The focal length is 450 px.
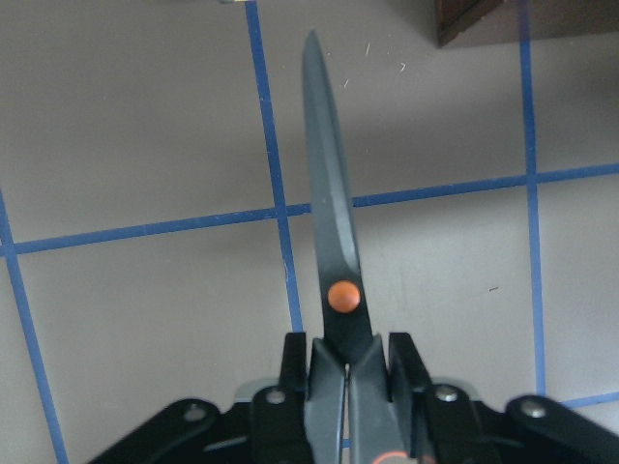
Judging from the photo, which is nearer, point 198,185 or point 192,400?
point 192,400

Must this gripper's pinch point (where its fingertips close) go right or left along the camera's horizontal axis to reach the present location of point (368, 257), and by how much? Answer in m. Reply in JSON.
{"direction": "right", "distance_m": 0.040}

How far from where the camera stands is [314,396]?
0.479 feet

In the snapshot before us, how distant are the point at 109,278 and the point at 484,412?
368 millimetres

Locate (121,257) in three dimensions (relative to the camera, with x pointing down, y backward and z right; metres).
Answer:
(0.024, -0.403, -0.173)

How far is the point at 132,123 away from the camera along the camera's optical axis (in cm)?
39.0

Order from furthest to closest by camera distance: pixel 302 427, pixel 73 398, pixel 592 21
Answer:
pixel 73 398 → pixel 592 21 → pixel 302 427

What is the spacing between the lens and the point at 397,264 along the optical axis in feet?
1.401

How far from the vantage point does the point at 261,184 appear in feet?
1.334

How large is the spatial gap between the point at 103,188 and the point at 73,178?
27mm

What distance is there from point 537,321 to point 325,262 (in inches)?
15.03

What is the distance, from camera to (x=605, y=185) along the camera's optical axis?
437 mm

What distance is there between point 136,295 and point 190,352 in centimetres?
7.2

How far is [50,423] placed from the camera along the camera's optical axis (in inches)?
16.36

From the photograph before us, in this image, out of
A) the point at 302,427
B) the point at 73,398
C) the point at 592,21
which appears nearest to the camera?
the point at 302,427

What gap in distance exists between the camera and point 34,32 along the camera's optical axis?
375mm

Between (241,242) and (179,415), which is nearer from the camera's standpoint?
(179,415)

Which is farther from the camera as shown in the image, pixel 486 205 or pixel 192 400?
pixel 486 205

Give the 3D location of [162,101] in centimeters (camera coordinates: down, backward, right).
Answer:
(-11.3, -39.0, -13.2)

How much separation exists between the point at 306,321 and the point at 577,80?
1.131 ft

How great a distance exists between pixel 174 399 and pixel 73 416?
9.3 cm

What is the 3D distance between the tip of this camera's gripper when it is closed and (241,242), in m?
0.267

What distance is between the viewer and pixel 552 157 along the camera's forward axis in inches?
16.90

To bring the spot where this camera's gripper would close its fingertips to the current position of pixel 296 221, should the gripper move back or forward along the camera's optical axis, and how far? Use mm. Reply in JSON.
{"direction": "forward", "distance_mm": 253}

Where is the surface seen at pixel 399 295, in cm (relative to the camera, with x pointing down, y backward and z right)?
(6.2, -43.1, 8.3)

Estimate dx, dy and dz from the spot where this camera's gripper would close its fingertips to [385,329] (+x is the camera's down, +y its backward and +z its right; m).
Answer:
(0.037, -0.273, 0.058)

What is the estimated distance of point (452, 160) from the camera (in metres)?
0.420
